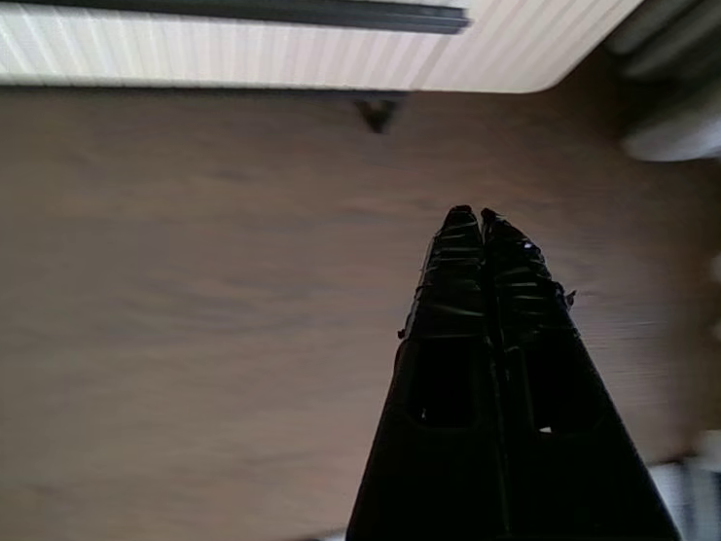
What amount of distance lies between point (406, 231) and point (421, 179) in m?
0.069

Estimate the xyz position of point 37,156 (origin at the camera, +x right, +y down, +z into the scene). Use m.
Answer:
(-0.324, -0.116, 0.666)

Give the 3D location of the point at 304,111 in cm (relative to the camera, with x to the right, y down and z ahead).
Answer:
(-6.4, -18.6, 74.5)

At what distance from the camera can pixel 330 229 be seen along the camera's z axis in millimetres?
727

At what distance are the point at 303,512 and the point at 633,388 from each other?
44.8cm

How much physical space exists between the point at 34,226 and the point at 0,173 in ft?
0.204

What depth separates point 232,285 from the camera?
690mm

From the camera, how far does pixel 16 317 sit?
636mm

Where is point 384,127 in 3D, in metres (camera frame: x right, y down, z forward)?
(0.032, -0.173, 0.765)

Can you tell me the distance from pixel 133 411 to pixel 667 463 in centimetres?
65.4

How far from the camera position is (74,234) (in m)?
0.661

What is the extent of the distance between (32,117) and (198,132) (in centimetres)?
16.2

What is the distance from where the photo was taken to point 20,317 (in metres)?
0.637

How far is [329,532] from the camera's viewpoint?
0.662 meters

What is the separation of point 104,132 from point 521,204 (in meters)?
0.492

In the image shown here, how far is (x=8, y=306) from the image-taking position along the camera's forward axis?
636 millimetres

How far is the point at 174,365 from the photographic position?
66.2cm

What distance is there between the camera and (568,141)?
2.730ft
